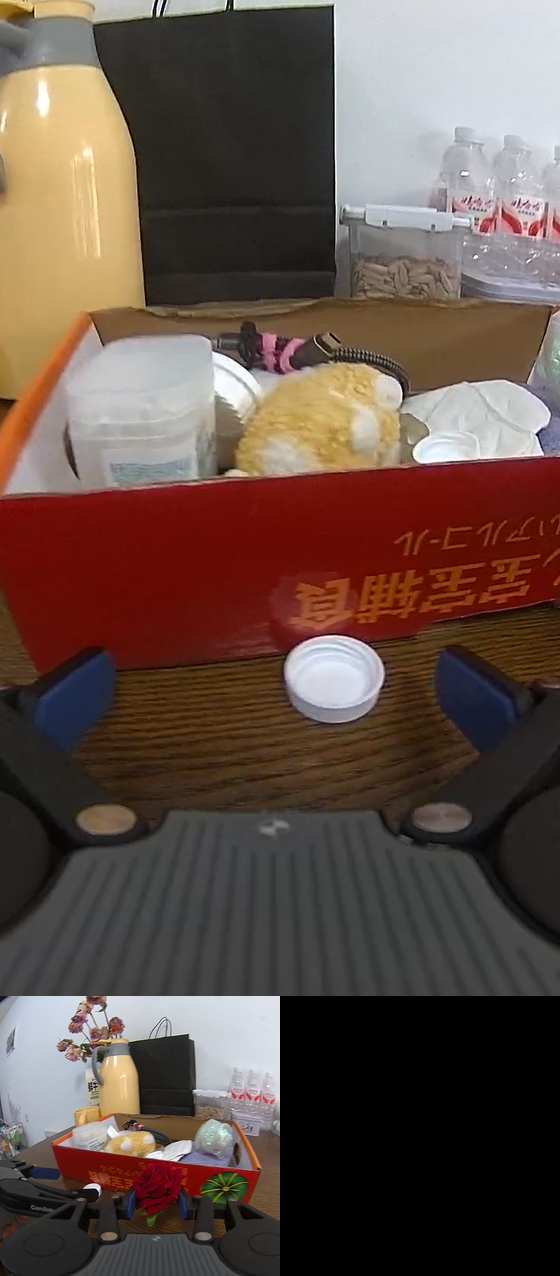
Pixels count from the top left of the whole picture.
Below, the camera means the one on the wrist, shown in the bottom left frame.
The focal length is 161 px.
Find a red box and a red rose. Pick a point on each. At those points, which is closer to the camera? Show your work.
Red box: pixel (122, 1166), depth: about 20.6 cm
Red rose: pixel (158, 1185), depth: about 12.2 cm
Comparison: 12.2 < 20.6
Answer: red rose
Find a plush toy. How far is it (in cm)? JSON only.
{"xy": [131, 1144], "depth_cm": 27.3}
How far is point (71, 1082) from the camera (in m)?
0.826
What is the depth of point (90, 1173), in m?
0.235
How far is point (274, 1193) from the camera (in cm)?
21.1
